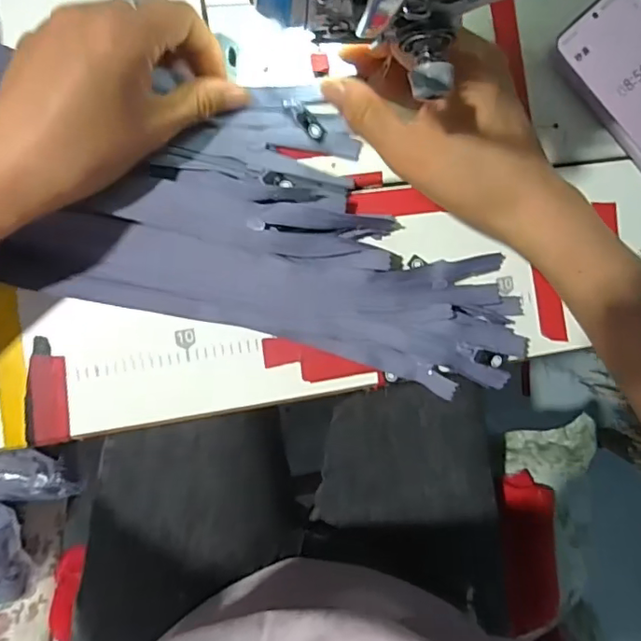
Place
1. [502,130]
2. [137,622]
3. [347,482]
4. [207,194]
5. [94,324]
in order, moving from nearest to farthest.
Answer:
[502,130] → [207,194] → [94,324] → [137,622] → [347,482]

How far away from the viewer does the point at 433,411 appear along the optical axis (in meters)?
0.489

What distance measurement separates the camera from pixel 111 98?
25.2 cm

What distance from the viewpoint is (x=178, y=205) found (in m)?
0.297

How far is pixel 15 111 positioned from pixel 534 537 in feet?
1.940

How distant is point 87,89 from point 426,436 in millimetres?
380

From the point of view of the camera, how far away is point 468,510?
50.7 cm

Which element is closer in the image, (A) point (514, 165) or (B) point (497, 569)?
(A) point (514, 165)

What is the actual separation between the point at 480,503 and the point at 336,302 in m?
0.313

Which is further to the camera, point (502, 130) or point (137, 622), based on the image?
point (137, 622)

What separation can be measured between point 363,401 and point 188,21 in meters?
0.351

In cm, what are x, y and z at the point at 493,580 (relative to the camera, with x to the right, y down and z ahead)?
(16.8, 24.1, 53.1)

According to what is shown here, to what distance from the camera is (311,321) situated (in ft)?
1.042

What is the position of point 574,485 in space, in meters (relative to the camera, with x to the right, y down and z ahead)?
(0.290, 0.182, 0.603)

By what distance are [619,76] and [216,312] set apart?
0.951ft

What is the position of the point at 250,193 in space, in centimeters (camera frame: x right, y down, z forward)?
(-3.7, -7.2, 29.8)

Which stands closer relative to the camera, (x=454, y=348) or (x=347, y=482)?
(x=454, y=348)

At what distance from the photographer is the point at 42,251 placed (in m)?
0.298

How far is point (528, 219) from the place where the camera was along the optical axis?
253mm

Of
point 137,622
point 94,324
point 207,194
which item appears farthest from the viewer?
point 137,622

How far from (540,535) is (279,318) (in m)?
0.434

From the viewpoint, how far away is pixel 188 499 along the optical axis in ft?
1.499

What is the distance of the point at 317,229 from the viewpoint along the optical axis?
30.4cm
